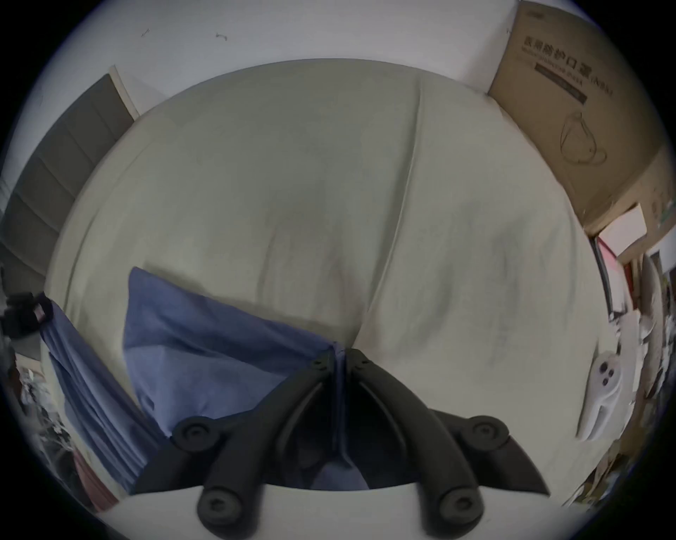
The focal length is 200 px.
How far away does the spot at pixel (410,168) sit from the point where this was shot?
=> It's roughly 6.6 inches from the lens.
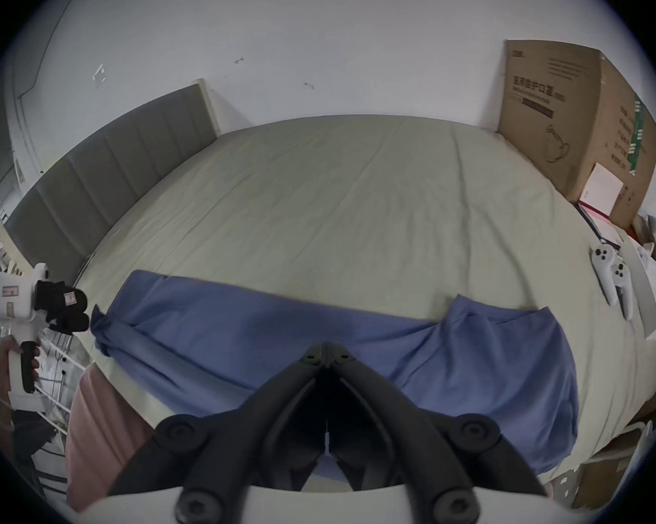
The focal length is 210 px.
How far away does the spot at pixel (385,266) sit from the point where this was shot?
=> It's roughly 10.3 inches from the lens.
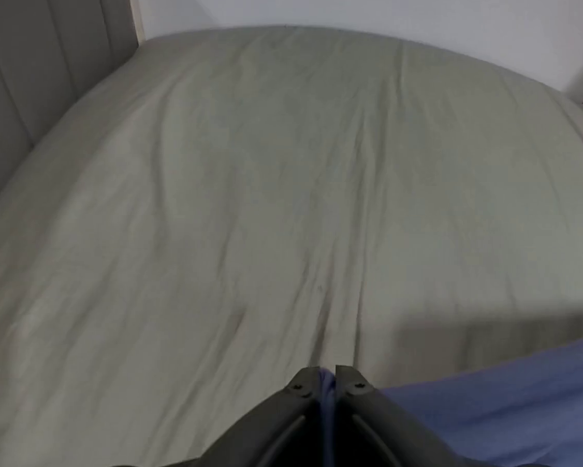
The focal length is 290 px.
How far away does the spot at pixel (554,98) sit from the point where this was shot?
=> It's roughly 22.4 inches from the lens.
